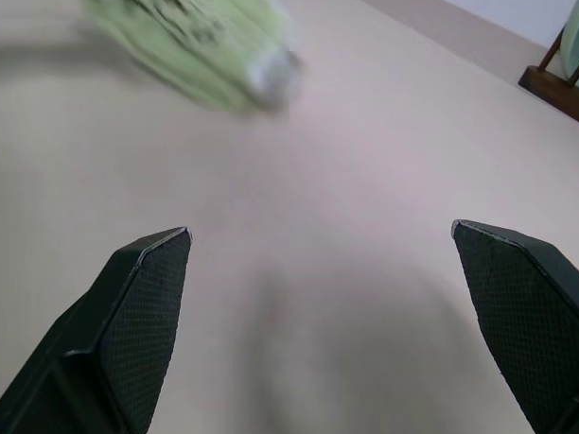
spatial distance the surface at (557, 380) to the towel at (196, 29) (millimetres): 296
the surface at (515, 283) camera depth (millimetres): 76
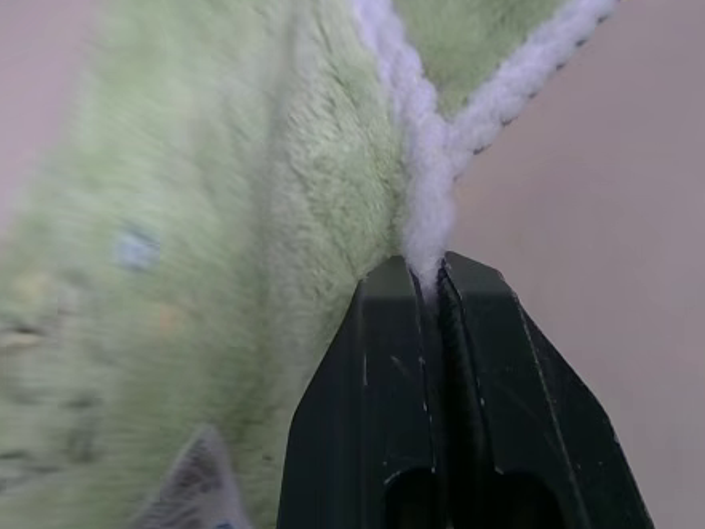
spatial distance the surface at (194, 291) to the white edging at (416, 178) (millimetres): 53
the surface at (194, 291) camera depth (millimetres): 131
